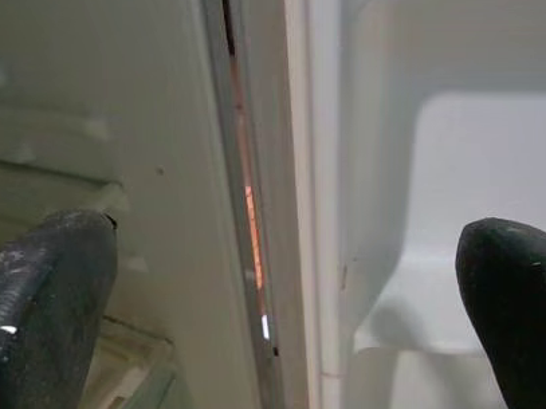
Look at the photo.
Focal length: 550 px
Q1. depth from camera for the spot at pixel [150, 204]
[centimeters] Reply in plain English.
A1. 40.7 cm.

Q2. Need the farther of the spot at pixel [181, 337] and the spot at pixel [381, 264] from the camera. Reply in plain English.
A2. the spot at pixel [181, 337]

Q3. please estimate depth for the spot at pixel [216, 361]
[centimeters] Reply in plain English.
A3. Somewhere near 49.0 cm.

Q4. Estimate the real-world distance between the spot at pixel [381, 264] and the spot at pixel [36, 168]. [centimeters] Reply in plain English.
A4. That's roughly 28.2 cm.

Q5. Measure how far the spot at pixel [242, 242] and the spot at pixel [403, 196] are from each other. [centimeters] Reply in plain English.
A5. roughly 12.2 cm

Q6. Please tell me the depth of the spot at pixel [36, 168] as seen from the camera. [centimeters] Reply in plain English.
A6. 43.4 cm or so.

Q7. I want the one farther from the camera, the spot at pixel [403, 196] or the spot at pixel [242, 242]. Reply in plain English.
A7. The spot at pixel [242, 242] is further away.

